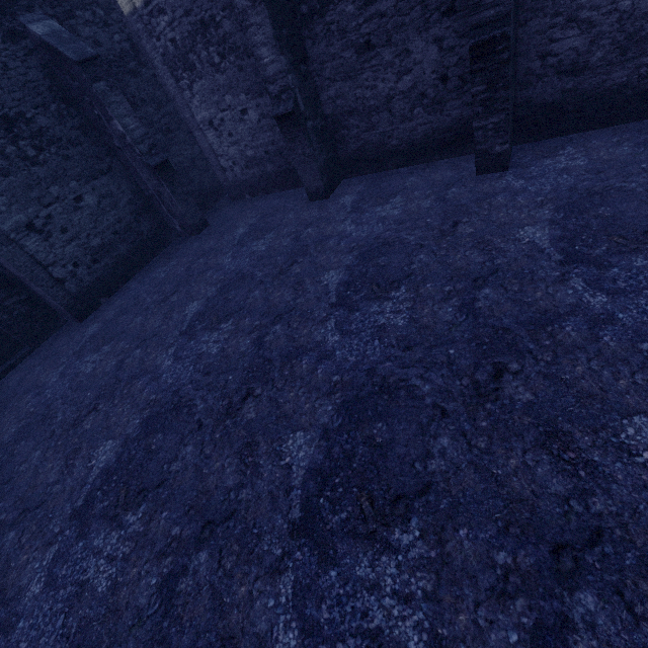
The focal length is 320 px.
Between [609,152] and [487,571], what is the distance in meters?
7.08

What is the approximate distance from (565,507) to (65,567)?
5381 millimetres

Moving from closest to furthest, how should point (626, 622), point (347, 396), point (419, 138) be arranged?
1. point (626, 622)
2. point (347, 396)
3. point (419, 138)

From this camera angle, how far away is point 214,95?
9234 millimetres

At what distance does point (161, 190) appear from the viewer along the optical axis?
980 cm

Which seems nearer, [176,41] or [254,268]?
[254,268]

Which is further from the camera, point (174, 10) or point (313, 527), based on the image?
point (174, 10)

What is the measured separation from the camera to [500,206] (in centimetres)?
582

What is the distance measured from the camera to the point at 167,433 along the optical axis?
189 inches

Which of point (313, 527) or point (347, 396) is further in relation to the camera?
point (347, 396)

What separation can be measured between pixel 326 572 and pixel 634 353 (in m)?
3.67

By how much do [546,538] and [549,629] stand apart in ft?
1.84

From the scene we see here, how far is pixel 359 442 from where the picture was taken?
11.9 feet

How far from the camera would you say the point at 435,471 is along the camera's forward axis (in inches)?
124

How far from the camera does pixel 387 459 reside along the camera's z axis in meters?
3.41

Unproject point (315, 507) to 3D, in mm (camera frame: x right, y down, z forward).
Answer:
(-88, 1883, 3320)

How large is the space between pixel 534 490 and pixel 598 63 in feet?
24.6

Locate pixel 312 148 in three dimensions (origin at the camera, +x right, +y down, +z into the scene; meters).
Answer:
(-0.29, -4.41, 8.12)

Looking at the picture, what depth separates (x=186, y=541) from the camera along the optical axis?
3.56m

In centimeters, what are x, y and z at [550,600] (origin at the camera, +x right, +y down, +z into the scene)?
(161, 197, 230)

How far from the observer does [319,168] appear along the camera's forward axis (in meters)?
8.44

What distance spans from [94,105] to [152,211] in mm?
2897

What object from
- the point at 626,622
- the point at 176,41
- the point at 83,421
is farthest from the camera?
the point at 176,41
